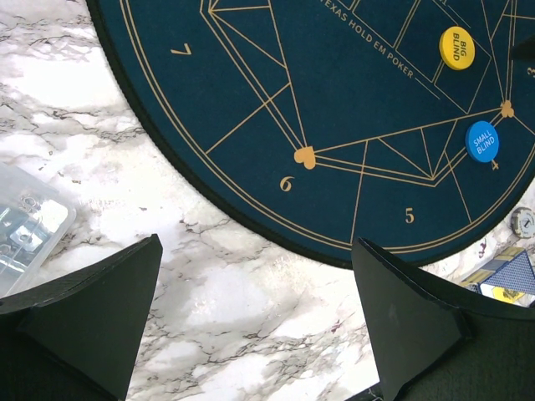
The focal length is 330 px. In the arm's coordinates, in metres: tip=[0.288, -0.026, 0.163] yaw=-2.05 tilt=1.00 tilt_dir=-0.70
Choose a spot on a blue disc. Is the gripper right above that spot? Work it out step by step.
Blue disc: pixel (481, 135)
Going straight down, the gripper lands at: (208, 239)
Gap right in the image ≈ 0.324 m
Gap up in the image ≈ 0.123 m
Image right, in the arm's axes = (cos(yaw), sin(yaw)) = (cos(-2.05), sin(-2.05)) = (-0.461, -0.887)
Image up, in the arm's axes = (-sin(yaw), cos(yaw)) = (0.887, -0.461)
Move = gap right · image right + gap up · image up = 0.324 · (-0.461, -0.887) + 0.123 · (0.887, -0.461) = (-0.040, -0.344) m
Goal = tip + move = (0.288, -0.026) + (-0.040, -0.344) = (0.248, -0.370) m
Length of the move = √((-0.040)² + (-0.344)²) = 0.346 m
Lined up (within 0.02 m)? 0.346 ≥ 0.02, so no
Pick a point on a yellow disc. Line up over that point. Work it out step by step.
Yellow disc: pixel (457, 48)
Going straight down, the gripper lands at: (208, 239)
Gap right in the image ≈ 0.286 m
Gap up in the image ≈ 0.224 m
Image right, in the arm's axes = (cos(yaw), sin(yaw)) = (cos(-2.05), sin(-2.05)) = (-0.461, -0.887)
Image up, in the arm's axes = (-sin(yaw), cos(yaw)) = (0.887, -0.461)
Move = gap right · image right + gap up · image up = 0.286 · (-0.461, -0.887) + 0.224 · (0.887, -0.461) = (0.067, -0.357) m
Goal = tip + move = (0.288, -0.026) + (0.067, -0.357) = (0.355, -0.383) m
Length of the move = √(0.067² + (-0.357)²) = 0.363 m
Lined up before the move (within 0.02 m)? 0.363 ≥ 0.02, so no
